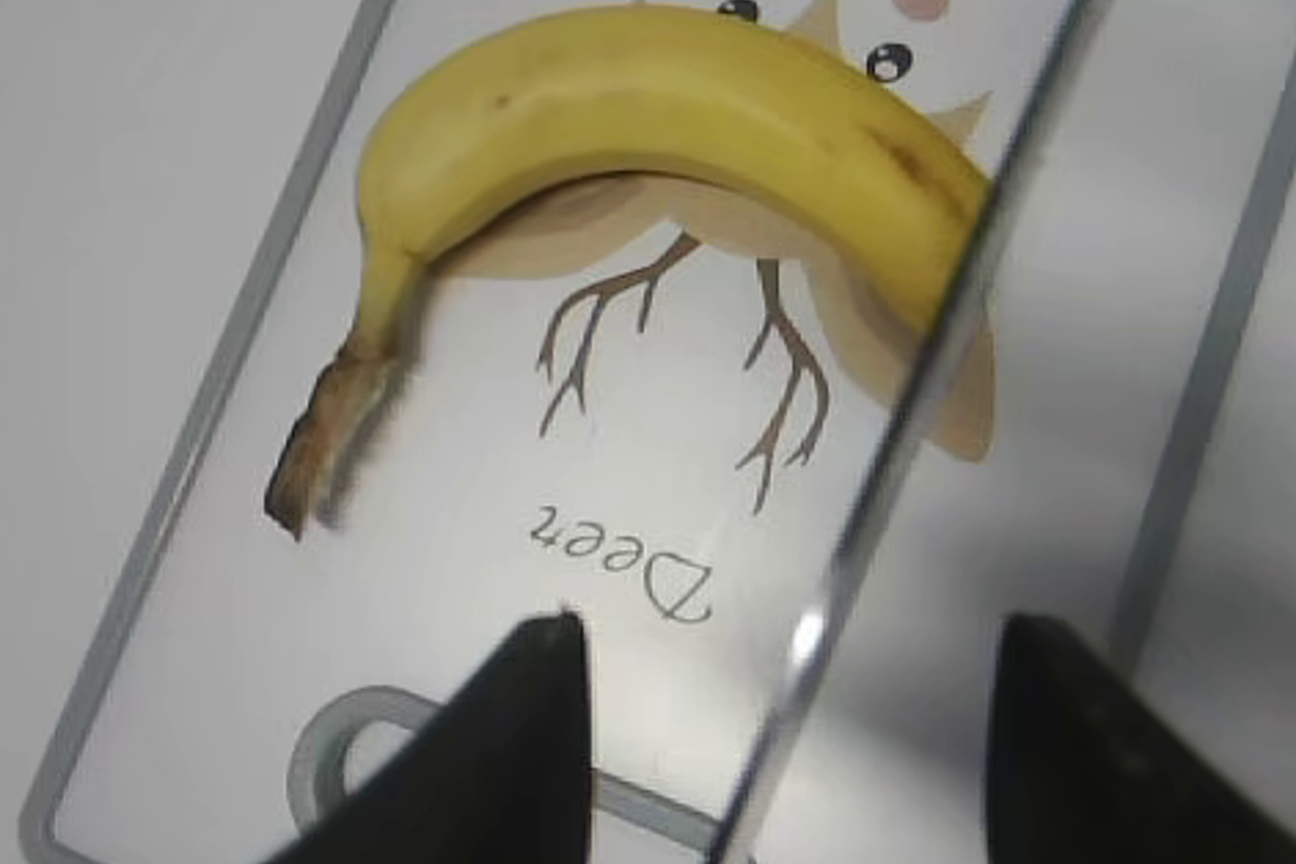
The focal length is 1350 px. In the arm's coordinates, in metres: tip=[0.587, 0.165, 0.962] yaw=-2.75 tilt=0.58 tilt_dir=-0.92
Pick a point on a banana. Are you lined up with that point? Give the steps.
Banana: at (678, 125)
Where the gripper would land: (911, 661)
Offset right in the image ≈ -0.047 m
Offset up in the image ≈ 0.112 m
Image right, in the arm's axes = (cos(yaw), sin(yaw)) = (cos(-2.75), sin(-2.75)) = (-0.924, -0.382)
Image up, in the arm's axes = (-sin(yaw), cos(yaw)) = (0.382, -0.924)
Move = offset right × image right + offset up × image up = -0.047 × (-0.924, -0.382) + 0.112 × (0.382, -0.924) = (0.086, -0.086) m
New position = tip + move = (0.587, 0.165) + (0.086, -0.086) = (0.673, 0.079) m
Distance to move = √(0.086² + (-0.086)²) = 0.122 m
Lined up (within 0.02 m)? 0.122 ≥ 0.02, so no
